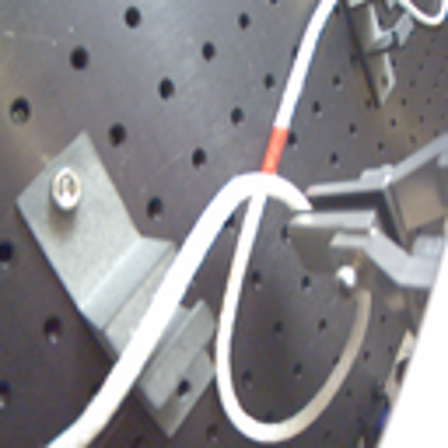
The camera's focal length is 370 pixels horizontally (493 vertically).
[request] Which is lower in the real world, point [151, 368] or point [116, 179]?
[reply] point [116, 179]
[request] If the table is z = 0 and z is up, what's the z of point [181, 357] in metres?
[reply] 0.029 meters
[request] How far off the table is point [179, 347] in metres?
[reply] 0.029 meters
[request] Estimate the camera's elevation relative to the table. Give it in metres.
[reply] 0.124 meters
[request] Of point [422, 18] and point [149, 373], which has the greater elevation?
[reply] point [149, 373]
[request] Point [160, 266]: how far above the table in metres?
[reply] 0.028 meters
